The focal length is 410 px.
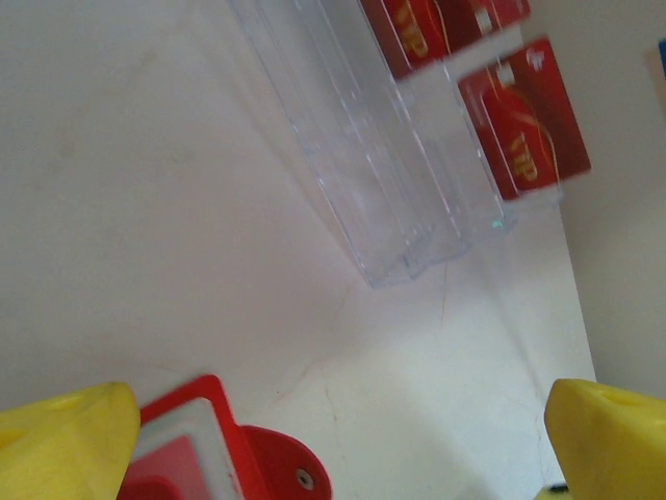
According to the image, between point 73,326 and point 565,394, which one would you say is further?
point 73,326

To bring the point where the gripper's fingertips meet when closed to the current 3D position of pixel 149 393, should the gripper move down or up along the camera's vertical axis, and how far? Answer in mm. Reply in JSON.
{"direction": "down", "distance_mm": 26}

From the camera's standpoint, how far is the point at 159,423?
16.6 cm

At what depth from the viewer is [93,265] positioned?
165mm

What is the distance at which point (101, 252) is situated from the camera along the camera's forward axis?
0.550ft

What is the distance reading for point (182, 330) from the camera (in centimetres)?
18.5

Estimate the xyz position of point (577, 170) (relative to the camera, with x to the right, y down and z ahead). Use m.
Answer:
(0.152, -0.049, 0.254)

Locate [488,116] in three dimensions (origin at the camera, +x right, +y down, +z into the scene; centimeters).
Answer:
(9.7, -8.4, 25.6)

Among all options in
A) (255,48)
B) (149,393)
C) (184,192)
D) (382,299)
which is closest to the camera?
(149,393)

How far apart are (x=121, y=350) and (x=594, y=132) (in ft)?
2.10

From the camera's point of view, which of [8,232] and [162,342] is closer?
[8,232]

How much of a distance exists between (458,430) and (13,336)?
0.29 metres

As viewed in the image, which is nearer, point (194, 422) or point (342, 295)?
point (194, 422)

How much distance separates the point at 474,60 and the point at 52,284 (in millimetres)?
249

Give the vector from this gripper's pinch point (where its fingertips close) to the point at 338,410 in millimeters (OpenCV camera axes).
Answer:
(1, 59, 145)

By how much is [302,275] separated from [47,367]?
12.6 cm

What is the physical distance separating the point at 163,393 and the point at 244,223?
3.52 inches

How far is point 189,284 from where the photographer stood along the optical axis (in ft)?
0.63

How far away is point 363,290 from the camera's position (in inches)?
10.54

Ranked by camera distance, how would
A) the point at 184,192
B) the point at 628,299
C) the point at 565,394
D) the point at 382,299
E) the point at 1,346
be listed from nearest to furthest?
the point at 565,394 < the point at 1,346 < the point at 184,192 < the point at 382,299 < the point at 628,299

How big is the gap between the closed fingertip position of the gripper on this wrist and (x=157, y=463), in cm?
10.4

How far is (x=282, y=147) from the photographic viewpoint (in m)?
0.24

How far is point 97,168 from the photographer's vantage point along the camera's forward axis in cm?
17.1

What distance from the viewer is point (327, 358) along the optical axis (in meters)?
0.24

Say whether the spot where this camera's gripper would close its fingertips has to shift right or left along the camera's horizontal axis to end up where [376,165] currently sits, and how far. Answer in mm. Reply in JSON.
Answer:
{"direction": "right", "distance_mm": 26}

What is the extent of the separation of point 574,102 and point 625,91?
0.197 ft

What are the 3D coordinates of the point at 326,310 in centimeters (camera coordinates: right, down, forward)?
(-0.4, 3.6, 24.3)
